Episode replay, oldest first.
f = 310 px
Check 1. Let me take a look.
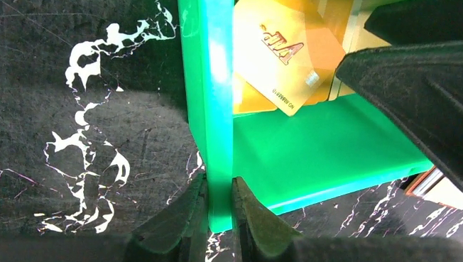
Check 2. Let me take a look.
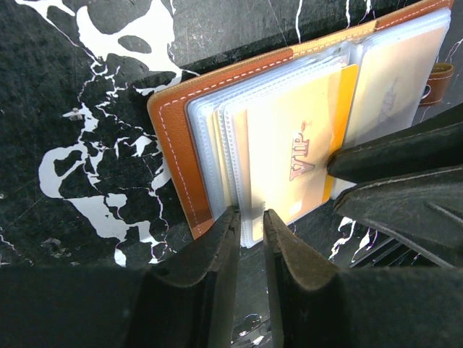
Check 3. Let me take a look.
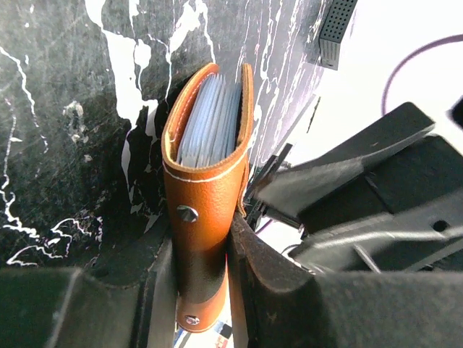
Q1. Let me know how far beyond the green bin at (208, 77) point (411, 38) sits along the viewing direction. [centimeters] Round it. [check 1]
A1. approx. 7 cm

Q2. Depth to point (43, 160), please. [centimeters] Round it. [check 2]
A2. approx. 11 cm

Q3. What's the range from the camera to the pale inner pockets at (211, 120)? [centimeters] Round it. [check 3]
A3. approx. 10 cm

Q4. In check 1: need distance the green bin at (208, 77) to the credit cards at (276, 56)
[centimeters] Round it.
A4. approx. 9 cm

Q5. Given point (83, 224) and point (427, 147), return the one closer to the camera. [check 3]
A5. point (83, 224)

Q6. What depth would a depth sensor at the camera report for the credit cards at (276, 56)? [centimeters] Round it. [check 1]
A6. approx. 18 cm

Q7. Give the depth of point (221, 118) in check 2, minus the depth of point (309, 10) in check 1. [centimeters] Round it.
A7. -6 cm

